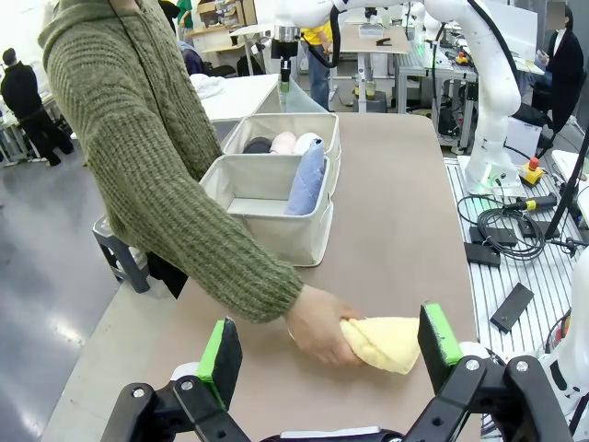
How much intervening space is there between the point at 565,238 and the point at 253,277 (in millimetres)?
1100

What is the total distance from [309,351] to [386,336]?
0.121m

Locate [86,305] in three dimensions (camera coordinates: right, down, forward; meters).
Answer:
(-1.186, 0.453, 1.688)

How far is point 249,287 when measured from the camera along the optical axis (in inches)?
18.02

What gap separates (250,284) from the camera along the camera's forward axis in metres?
0.458

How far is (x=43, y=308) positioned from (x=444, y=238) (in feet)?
7.020

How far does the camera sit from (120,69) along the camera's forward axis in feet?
1.565

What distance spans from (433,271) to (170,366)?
1.883 ft

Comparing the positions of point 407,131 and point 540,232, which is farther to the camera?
point 407,131

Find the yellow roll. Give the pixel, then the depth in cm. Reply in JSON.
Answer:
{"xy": [386, 343], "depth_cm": 46.4}

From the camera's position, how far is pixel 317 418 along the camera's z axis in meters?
0.465

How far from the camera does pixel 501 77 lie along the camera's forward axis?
0.780 meters

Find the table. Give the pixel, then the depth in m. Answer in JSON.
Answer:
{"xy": [396, 203], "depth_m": 0.875}

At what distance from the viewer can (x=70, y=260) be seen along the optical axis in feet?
6.430

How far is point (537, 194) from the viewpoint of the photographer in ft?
3.612

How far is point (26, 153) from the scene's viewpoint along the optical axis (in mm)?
3404

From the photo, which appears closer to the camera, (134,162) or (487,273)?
(134,162)

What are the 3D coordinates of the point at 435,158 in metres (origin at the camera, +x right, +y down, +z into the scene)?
(0.524, -0.245, 1.084)

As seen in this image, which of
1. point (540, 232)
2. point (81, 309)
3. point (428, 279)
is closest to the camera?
point (428, 279)

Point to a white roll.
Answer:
[306,143]
